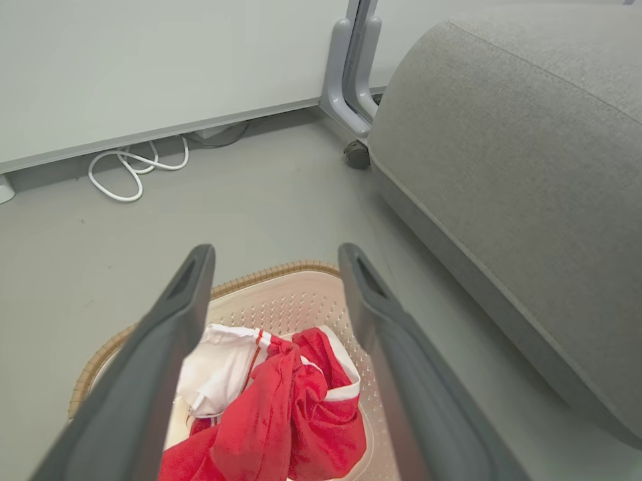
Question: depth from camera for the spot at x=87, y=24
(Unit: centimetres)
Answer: 41.6 centimetres

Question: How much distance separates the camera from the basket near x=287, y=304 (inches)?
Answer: 15.4 inches

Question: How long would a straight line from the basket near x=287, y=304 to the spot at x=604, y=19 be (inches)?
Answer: 20.9 inches

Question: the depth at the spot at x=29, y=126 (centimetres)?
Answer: 46.4 centimetres

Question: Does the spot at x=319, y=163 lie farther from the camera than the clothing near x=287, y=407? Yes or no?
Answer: Yes

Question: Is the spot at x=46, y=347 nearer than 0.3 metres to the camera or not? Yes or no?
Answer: No

